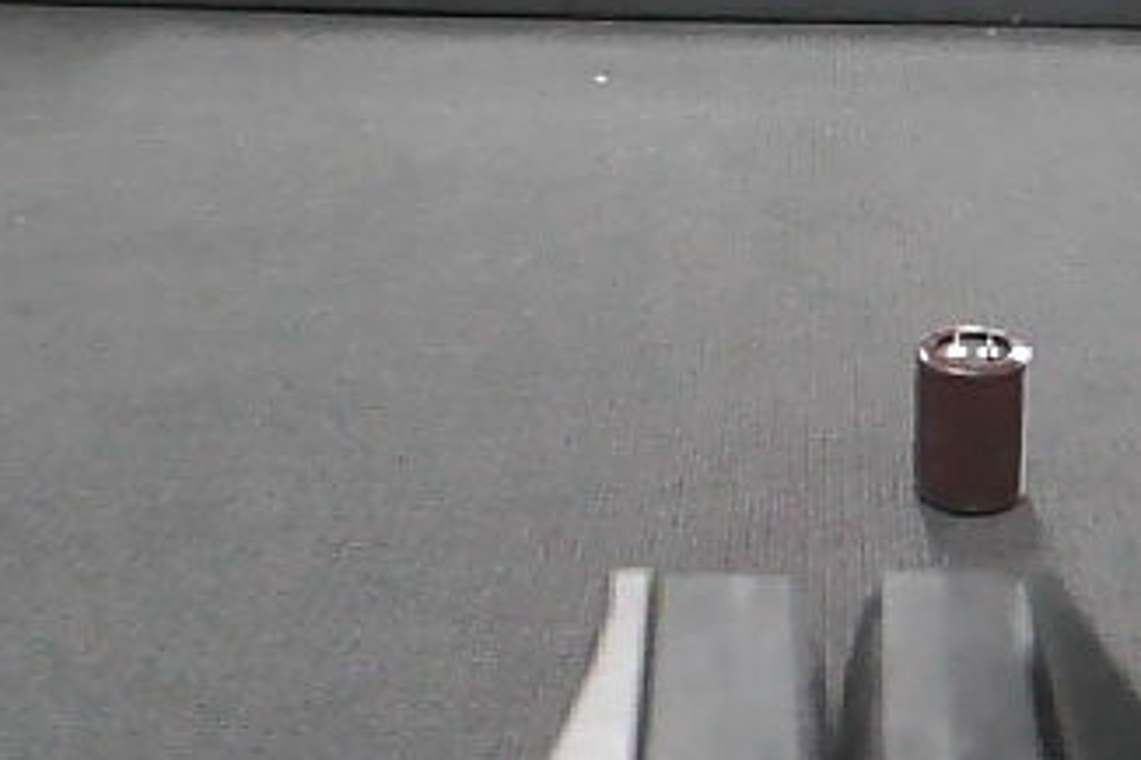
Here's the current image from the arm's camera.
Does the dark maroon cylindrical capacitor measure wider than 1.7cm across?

Yes

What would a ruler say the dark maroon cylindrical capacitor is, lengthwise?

About 4.8cm.

